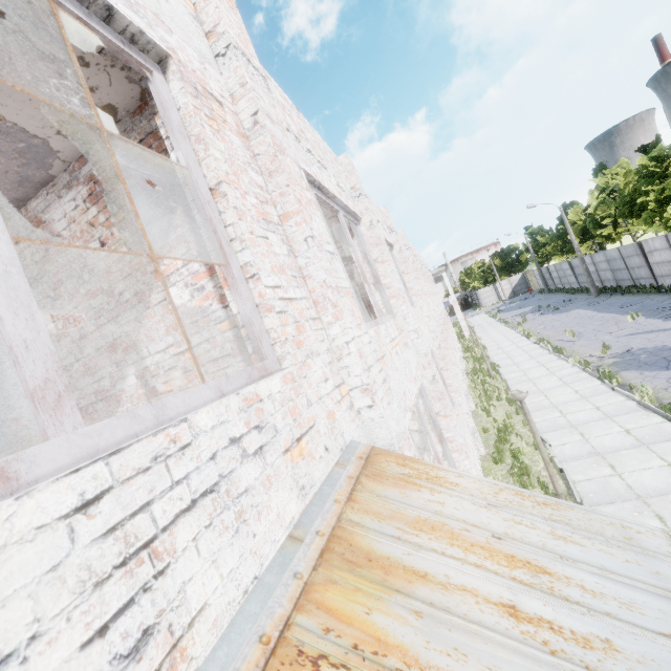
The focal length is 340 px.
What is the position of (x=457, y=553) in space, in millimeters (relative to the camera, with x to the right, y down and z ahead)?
(574, 1023, 1577)

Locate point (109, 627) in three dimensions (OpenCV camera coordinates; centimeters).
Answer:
(-57, 73, 84)

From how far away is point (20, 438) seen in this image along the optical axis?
3900 millimetres

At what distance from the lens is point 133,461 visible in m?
1.04

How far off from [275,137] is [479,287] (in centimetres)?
7844

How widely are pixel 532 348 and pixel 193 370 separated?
78.0 feet

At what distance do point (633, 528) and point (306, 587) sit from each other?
195 cm

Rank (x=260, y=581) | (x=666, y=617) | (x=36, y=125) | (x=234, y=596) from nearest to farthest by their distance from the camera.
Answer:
(x=234, y=596)
(x=260, y=581)
(x=666, y=617)
(x=36, y=125)

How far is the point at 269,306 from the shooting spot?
87.0 inches

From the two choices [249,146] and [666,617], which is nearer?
[666,617]

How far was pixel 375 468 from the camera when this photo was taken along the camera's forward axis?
86.7 inches

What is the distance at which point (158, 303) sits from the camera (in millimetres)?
3010

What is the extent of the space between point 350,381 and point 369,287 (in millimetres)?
3303

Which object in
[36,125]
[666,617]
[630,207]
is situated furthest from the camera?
[630,207]

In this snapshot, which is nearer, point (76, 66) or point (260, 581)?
point (260, 581)

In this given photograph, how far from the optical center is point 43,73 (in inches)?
90.9

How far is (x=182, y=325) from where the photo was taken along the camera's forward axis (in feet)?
9.70

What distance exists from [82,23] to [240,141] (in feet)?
3.67

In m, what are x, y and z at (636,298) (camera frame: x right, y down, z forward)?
(21.76, -2.69, 24.22)

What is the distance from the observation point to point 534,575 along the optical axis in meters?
1.51

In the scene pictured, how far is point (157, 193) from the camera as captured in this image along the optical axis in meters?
2.87

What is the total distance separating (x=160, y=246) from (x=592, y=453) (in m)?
11.0
